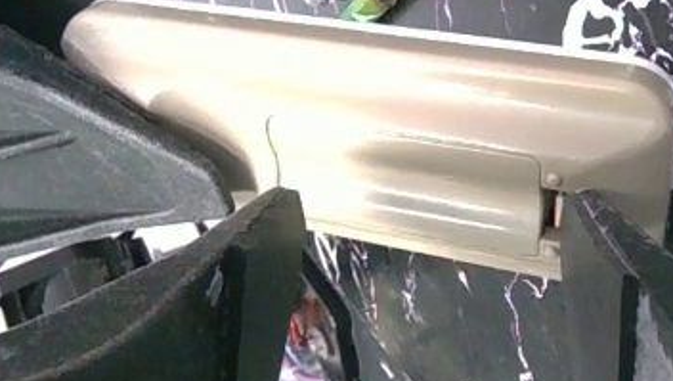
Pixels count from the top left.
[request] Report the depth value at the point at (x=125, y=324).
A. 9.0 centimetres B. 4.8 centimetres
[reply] A
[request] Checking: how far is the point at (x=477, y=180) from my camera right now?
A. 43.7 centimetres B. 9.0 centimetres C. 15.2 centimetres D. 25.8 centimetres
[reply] C
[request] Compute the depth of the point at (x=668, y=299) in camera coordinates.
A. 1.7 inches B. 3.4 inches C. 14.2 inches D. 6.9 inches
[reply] B
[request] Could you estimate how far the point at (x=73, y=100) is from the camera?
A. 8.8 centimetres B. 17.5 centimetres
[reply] B
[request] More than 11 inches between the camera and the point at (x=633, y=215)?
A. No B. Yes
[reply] A
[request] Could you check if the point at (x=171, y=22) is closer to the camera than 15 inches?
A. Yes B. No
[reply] A
